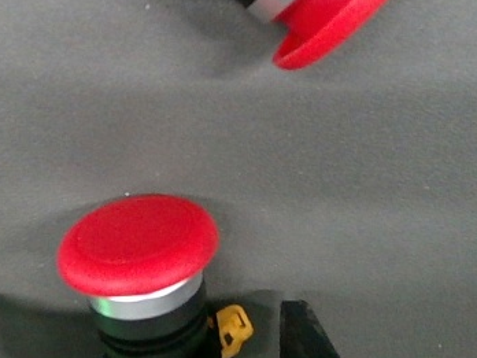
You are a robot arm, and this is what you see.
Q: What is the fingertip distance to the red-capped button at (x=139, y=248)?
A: It measures 5.9 cm.
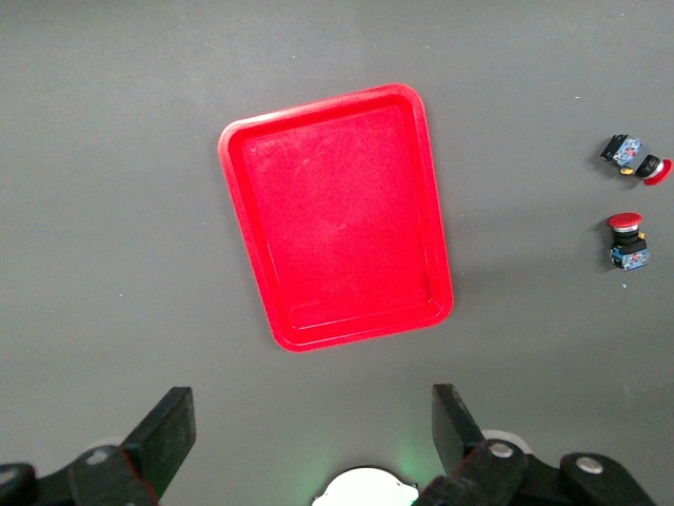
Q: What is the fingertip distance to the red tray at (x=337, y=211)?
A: It measures 42.2 cm.
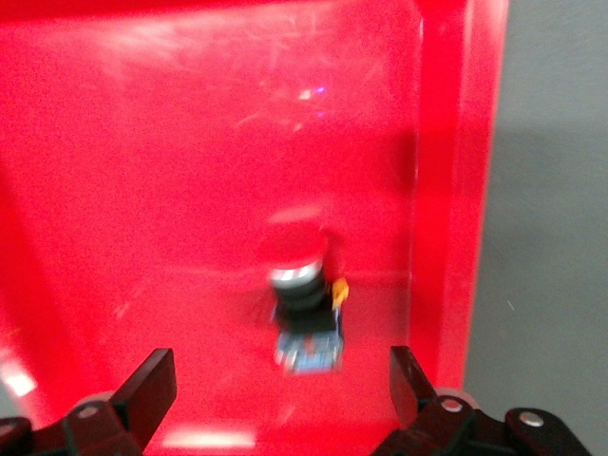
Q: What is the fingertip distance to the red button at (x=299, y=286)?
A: It measures 4.0 cm.
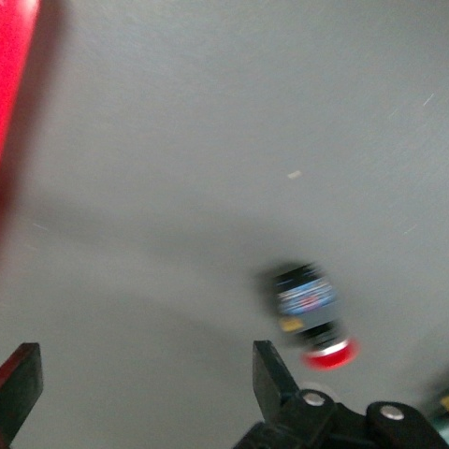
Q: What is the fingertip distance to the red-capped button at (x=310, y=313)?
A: It measures 16.2 cm.
